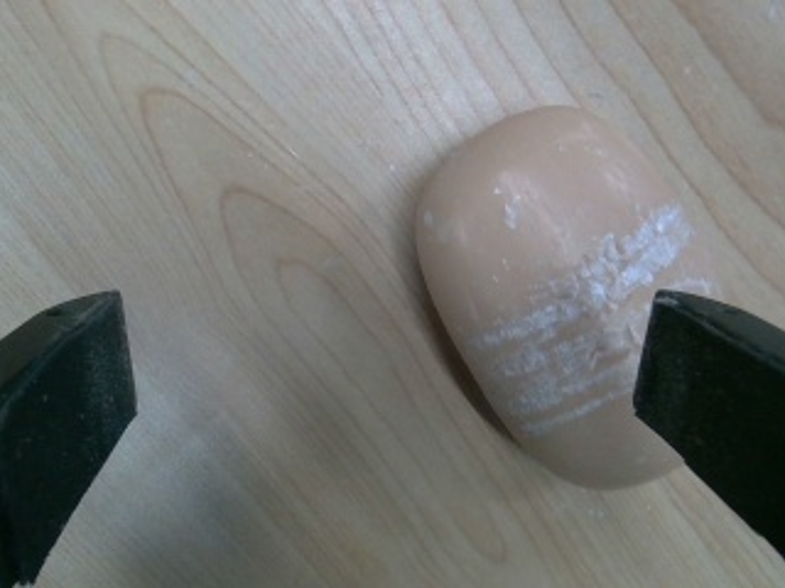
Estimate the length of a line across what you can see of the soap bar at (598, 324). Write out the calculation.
Real size ≈ 8.9 cm
Edge pixels: (483, 129), (680, 462)
Size in pixels = √((680 - 483)² + (462 - 129)²) = 387 px
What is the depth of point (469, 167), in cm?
11.7
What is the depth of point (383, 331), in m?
0.14
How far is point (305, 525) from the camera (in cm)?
14.4
